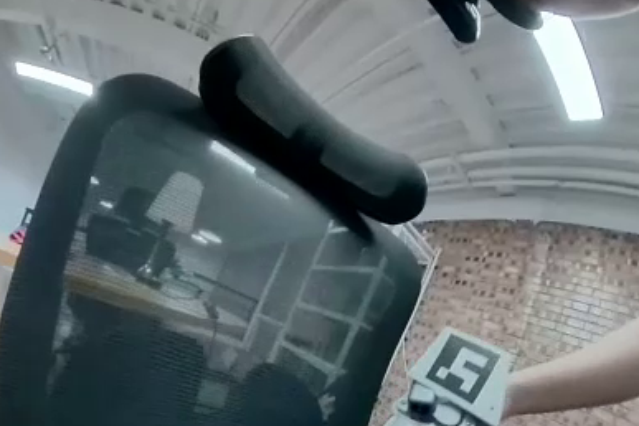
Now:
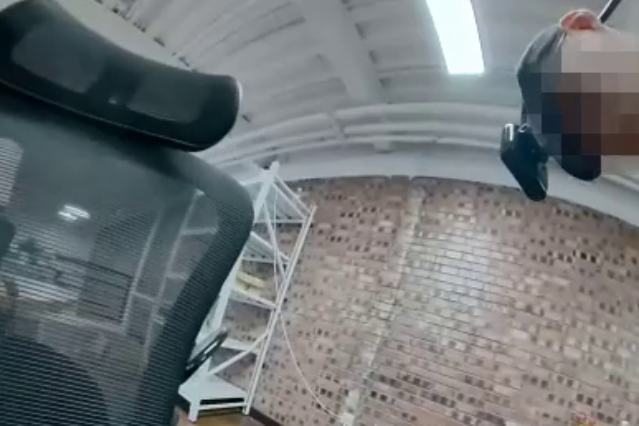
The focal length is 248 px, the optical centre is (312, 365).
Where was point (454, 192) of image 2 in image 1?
[580, 239]
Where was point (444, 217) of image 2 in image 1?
[571, 265]
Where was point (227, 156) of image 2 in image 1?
hidden
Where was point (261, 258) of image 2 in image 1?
hidden
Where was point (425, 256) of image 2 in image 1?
[551, 307]
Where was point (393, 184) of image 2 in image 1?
[518, 228]
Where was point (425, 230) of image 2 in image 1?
[551, 278]
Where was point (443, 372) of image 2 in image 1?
out of view
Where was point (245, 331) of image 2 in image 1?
hidden
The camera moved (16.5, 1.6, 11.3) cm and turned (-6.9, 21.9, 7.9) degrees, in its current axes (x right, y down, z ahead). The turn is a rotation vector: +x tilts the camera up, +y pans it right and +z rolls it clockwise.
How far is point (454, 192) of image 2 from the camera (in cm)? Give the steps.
Match in image 1: (580, 239)
Lens distortion: too large to triangulate
Depth by eye ~ 150.1 cm
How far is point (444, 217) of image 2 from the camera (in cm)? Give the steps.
Match in image 1: (571, 265)
Lens distortion: too large to triangulate
Depth by eye ~ 153.9 cm
